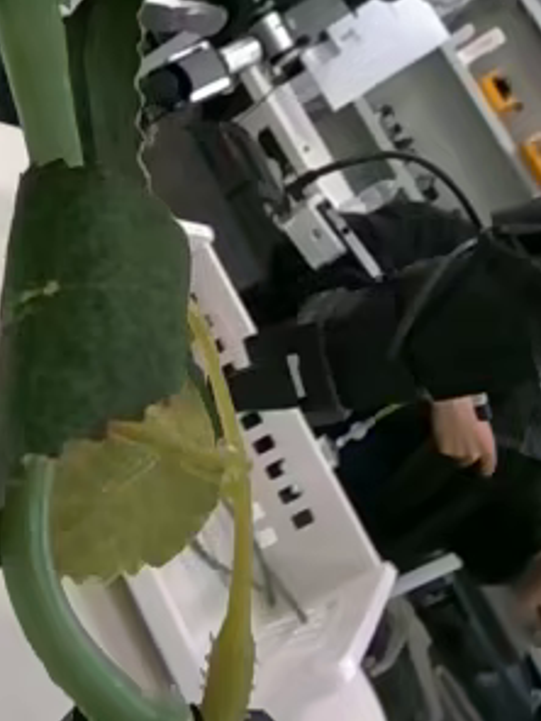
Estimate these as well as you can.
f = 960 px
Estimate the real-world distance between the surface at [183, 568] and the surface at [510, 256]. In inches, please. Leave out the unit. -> 14.4
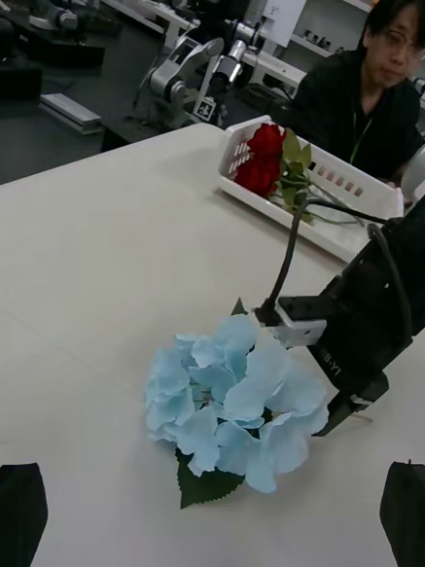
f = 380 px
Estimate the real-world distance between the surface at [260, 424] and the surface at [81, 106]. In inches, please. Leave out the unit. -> 114.1
